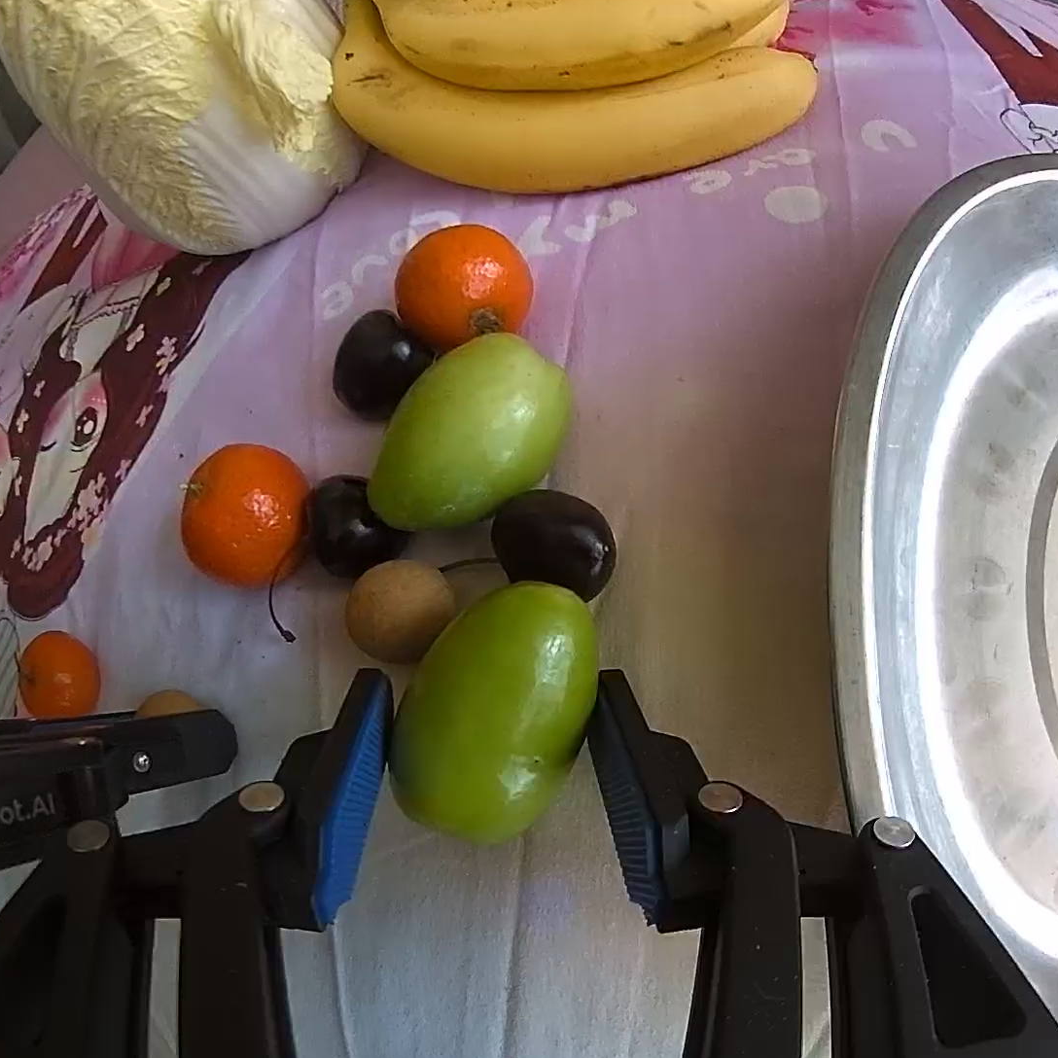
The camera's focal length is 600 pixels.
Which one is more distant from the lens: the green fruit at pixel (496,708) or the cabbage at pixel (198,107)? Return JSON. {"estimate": "cabbage"}
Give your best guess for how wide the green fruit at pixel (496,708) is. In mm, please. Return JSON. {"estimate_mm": 34}
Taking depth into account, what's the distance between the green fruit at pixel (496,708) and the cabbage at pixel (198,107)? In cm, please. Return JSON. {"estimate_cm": 18.5}
